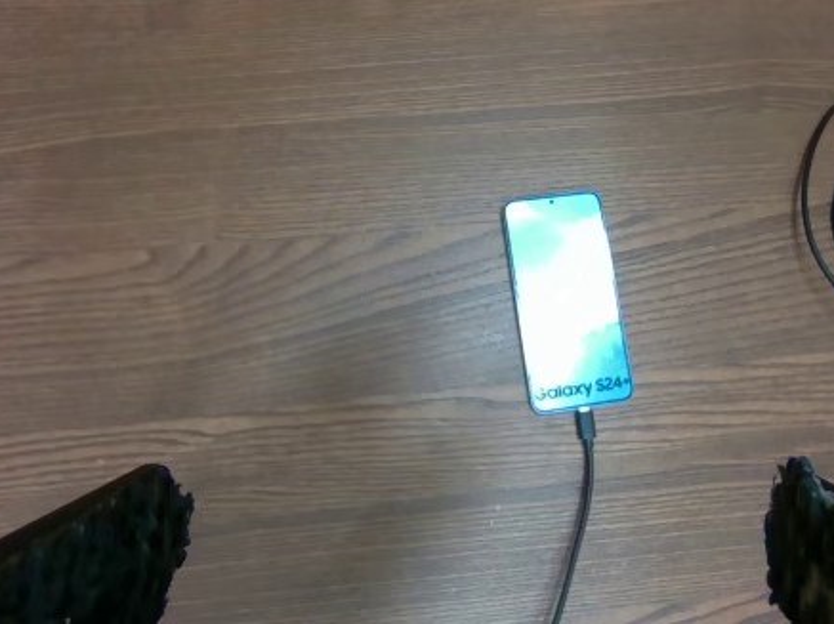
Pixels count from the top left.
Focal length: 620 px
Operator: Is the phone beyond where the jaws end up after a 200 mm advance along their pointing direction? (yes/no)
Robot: Yes.
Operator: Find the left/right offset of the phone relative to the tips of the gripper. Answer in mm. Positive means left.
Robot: -57
